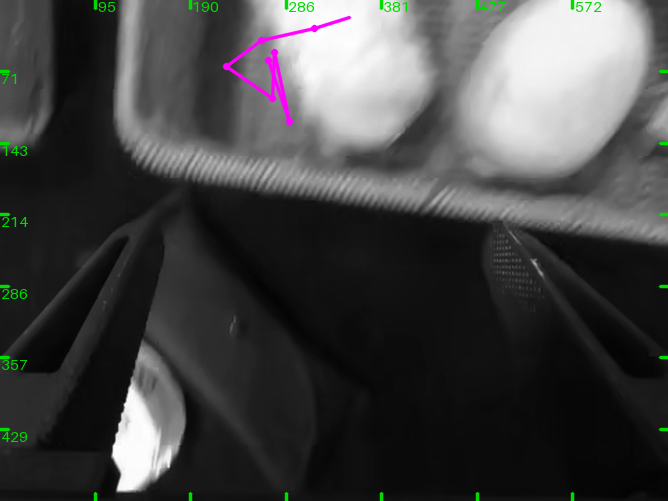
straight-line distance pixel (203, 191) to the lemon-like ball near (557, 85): 178 millimetres
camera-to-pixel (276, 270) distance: 259 millimetres
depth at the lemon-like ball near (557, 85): 175 millimetres
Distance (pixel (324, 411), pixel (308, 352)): 33 millimetres
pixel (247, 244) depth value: 258 millimetres
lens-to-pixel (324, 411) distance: 245 millimetres
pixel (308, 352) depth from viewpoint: 245 millimetres
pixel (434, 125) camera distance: 234 millimetres
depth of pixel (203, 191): 255 millimetres
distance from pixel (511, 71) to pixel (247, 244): 155 millimetres
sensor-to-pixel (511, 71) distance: 180 millimetres
